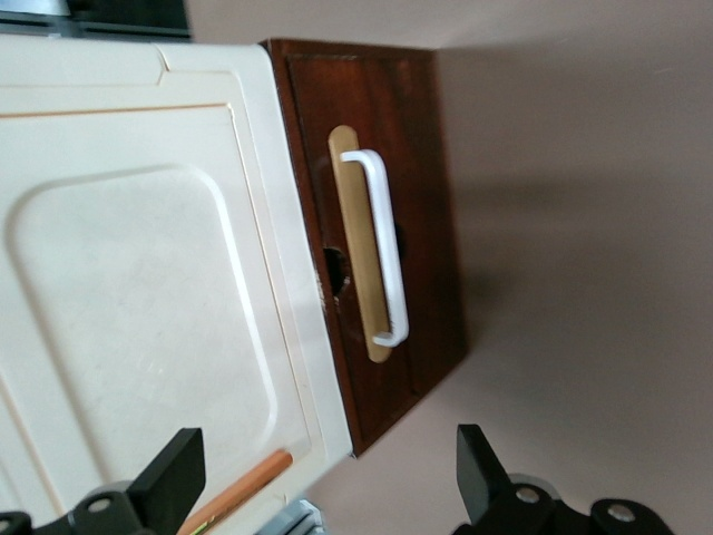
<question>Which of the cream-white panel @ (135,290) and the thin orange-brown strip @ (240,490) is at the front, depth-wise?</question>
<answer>cream-white panel</answer>
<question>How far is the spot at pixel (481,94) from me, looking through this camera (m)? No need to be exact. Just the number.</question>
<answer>0.41</answer>
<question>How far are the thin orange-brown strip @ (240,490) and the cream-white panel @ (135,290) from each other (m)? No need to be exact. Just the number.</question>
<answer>0.16</answer>
